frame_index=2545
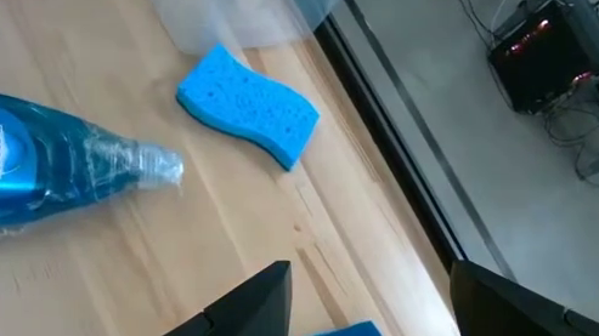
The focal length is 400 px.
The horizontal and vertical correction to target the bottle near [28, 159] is 0.17 m left and 0.01 m up.
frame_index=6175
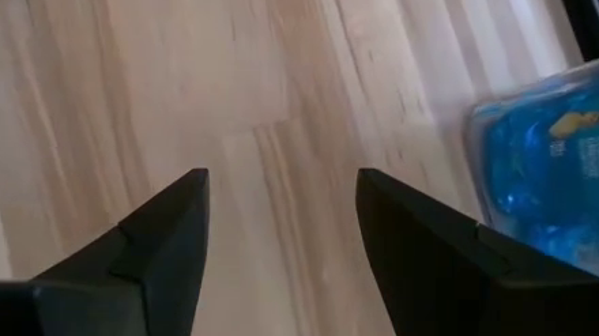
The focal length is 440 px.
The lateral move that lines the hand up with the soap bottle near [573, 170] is 0.15 m right.
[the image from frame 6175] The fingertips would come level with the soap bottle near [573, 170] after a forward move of 0.10 m.
